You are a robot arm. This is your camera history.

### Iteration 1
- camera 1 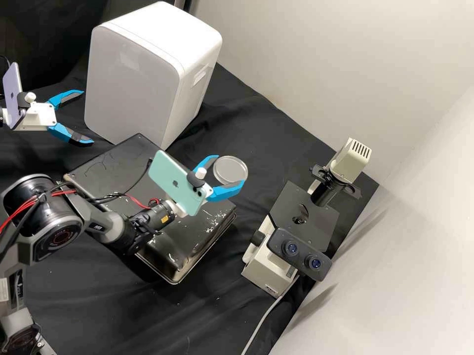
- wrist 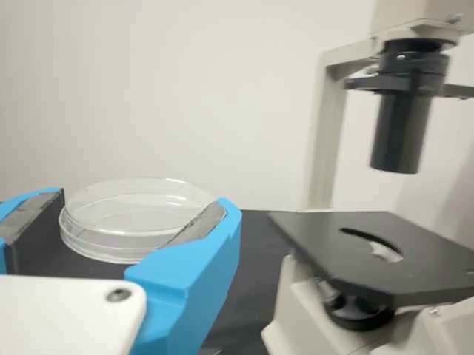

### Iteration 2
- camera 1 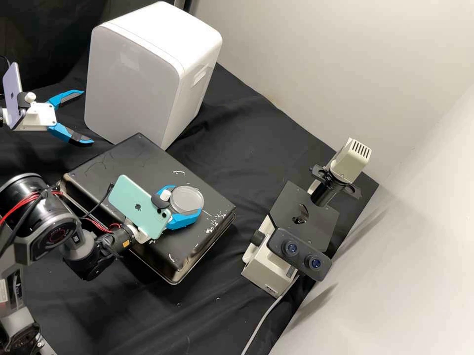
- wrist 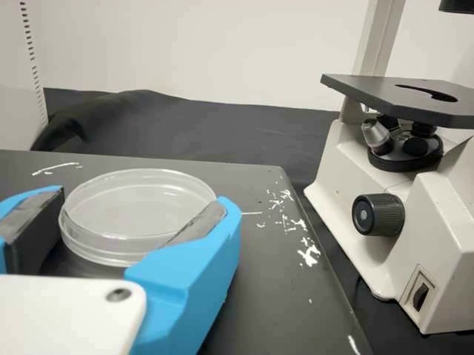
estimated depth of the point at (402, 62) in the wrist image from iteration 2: 37.1 in.
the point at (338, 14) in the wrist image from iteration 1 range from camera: 35.6 in.
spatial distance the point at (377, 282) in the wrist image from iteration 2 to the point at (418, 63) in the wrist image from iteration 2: 33.2 in.
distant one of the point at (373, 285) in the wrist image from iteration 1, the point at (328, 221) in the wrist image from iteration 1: The point at (328, 221) in the wrist image from iteration 1.
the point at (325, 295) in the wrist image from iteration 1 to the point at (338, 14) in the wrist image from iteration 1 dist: 32.8 in.
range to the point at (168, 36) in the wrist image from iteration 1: 35.9 in.
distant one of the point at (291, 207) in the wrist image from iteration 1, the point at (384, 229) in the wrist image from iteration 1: The point at (291, 207) in the wrist image from iteration 1.
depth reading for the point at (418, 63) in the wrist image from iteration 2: 37.0 in.
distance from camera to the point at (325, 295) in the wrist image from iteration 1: 13.0 in.
